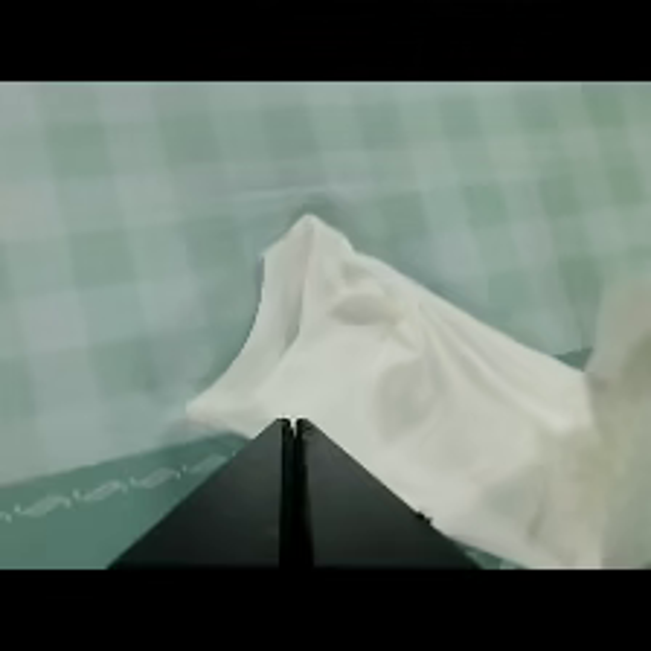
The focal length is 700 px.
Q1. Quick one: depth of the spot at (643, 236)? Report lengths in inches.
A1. Close to 23.3 in.

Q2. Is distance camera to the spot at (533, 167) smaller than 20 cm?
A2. no

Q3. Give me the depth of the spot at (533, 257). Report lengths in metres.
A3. It's roughly 0.554 m from the lens.

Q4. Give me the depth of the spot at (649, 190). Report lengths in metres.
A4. That's 0.599 m.

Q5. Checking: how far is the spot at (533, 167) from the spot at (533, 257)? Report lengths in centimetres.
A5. approx 7.6 cm

